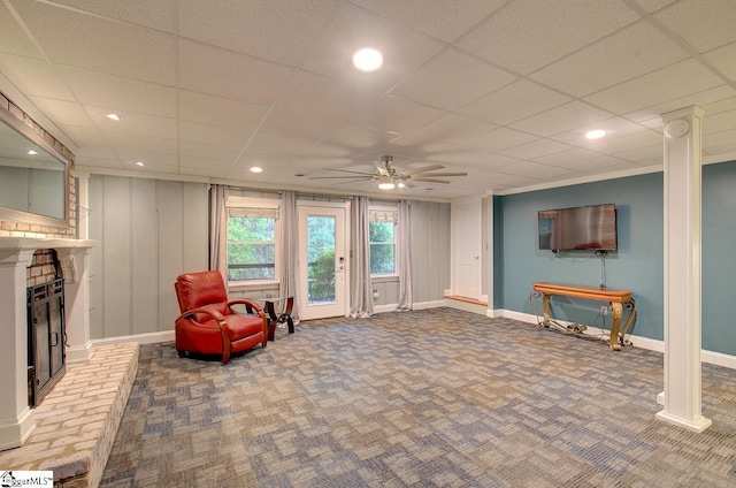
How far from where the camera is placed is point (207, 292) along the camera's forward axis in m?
4.48

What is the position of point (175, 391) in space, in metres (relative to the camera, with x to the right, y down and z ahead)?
(-1.81, 1.39, 3.18)

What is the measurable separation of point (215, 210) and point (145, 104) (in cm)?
288

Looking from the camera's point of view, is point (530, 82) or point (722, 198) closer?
point (530, 82)

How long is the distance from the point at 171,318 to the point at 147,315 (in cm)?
30

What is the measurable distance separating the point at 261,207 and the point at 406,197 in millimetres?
2897

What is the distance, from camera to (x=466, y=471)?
2.05 m

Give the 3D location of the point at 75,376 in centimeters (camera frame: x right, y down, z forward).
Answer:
(-247, 112, 284)

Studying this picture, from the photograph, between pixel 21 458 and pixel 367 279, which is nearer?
pixel 21 458

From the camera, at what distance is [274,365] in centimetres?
387

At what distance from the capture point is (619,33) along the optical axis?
5.26ft

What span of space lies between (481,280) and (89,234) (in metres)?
6.51

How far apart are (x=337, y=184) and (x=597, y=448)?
15.1ft

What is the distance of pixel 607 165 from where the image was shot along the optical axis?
432 cm

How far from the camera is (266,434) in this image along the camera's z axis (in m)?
2.47

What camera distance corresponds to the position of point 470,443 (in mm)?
2334

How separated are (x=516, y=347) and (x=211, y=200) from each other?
16.1 ft

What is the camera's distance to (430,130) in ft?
9.76

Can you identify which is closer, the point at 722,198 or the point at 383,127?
the point at 383,127

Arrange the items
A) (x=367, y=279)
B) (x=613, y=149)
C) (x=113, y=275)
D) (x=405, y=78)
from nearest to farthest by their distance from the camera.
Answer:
(x=405, y=78) → (x=613, y=149) → (x=113, y=275) → (x=367, y=279)

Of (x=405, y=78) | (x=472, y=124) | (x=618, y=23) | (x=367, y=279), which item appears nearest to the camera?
(x=618, y=23)

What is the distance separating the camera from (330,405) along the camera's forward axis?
9.53 ft

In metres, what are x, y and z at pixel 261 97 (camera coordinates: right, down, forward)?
(-0.73, -1.01, 2.32)
